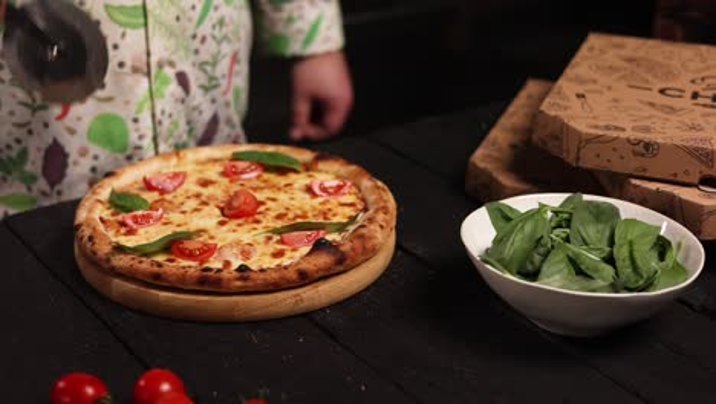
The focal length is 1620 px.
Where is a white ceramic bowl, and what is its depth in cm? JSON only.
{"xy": [580, 303], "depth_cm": 138.8}
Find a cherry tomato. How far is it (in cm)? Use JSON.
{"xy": [193, 250], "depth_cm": 150.4}
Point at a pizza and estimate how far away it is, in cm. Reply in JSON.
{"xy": [234, 218], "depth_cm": 158.6}
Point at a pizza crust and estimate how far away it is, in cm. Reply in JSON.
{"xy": [234, 279], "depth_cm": 146.2}
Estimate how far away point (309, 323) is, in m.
1.480
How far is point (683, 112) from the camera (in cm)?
164.7
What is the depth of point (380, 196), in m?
1.617
